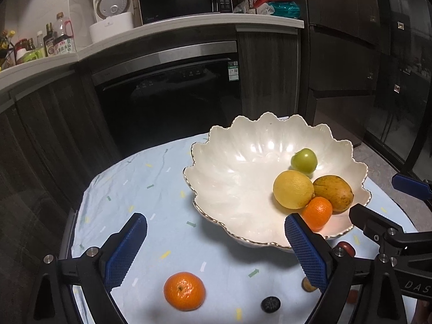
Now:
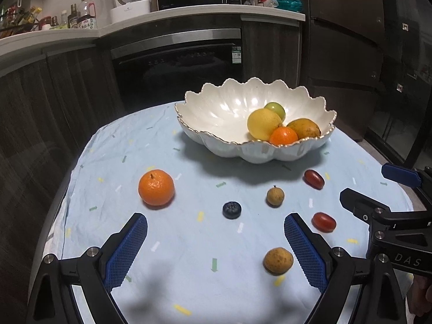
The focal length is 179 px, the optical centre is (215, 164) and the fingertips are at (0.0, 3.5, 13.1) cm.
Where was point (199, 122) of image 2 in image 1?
[213, 184]
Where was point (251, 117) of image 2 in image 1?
[279, 185]
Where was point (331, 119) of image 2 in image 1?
[362, 176]
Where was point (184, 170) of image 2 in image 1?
[207, 255]
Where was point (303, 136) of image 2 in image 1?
[338, 206]
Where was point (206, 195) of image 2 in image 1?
[238, 289]
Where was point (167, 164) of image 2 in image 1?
[184, 248]
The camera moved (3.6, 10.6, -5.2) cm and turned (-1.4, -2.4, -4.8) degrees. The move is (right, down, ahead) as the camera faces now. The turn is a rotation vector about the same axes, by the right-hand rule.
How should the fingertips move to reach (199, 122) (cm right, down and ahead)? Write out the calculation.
In image 1: (213, 184)
Lens distortion: small
With the camera's turn undone = (213, 184) rotated by (1.4, 2.4, 4.8) degrees = (219, 180)
Shift in y = 180 - 122 = 58 px
Pixels from centre = 180 - 164 = 16 px
Depth = (focal length * move down - pixels from centre * move ahead) / shift = (179 * 10.6 - 16 * (-5.2)) / 58 = (1897.4 - (-83.2)) / 58 = 1980.6 / 58 = 34.1 cm
Right of the camera ≈ -3.2 cm
Down from the camera ≈ -8.3 cm
From the fingertips = (right, down, depth) - fingertips = (-3.2, -8.3, 34.1) - (0.0, 3.5, 13.1) = (-3.2, -11.8, 21.0) cm
Between the fingers? no
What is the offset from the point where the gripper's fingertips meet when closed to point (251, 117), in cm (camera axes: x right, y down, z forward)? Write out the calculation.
In image 1: (279, 185)
Lens distortion: small
With the camera's turn undone = (279, 185) rotated by (1.4, 2.4, 4.8) degrees = (286, 187)
Shift in y = 187 - 117 = 70 px
Pixels from centre = 187 - 164 = 23 px
Depth = (focal length * move down - pixels from centre * move ahead) / shift = (179 * 10.6 - 23 * (-5.2)) / 70 = (1897.4 - (-119.6)) / 70 = 2017 / 70 = 28.8 cm
Right of the camera ≈ 6.0 cm
Down from the camera ≈ -7.8 cm
From the fingertips = (right, down, depth) - fingertips = (6.0, -7.8, 28.8) - (0.0, 3.5, 13.1) = (6.0, -11.3, 15.7) cm
Between the fingers? no
